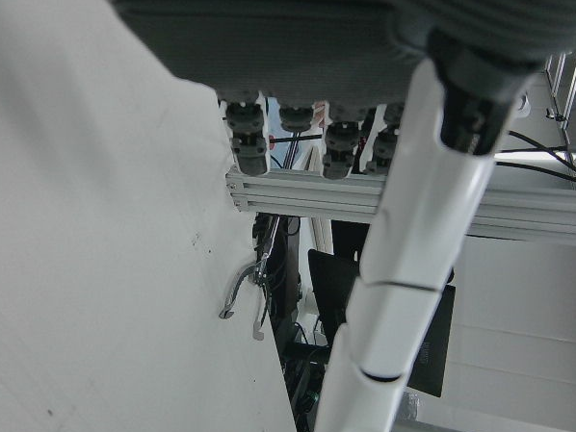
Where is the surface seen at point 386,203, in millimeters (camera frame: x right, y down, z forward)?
(20, -3, 89)

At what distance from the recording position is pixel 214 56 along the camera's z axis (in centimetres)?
8.6

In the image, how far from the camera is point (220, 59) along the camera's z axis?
86 millimetres

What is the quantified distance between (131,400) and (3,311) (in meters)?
0.206

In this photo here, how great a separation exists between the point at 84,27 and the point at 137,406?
389 mm

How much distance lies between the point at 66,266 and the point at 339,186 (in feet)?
1.084

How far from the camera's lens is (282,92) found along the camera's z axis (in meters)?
0.092

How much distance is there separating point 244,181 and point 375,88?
0.542 m

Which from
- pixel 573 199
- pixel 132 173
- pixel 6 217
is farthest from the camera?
pixel 573 199

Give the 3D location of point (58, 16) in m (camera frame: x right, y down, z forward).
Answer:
(-0.179, -0.156, 0.349)

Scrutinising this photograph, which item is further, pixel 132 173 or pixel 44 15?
pixel 132 173

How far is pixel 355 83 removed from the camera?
89 millimetres

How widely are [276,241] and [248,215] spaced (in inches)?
7.19

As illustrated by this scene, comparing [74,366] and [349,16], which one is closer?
[349,16]

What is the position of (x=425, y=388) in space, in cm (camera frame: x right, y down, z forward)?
(35.2, 44.2, 113.8)

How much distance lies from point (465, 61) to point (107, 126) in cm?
39.5

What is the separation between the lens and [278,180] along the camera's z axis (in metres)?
0.610

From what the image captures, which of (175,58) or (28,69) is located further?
(28,69)

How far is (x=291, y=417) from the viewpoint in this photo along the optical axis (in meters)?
1.067

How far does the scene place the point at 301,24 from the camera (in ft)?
0.255

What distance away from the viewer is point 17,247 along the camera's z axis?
1.111 feet

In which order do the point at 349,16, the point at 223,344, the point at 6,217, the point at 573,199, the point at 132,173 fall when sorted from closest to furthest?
the point at 349,16
the point at 6,217
the point at 132,173
the point at 573,199
the point at 223,344

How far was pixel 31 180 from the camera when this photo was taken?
1.125ft
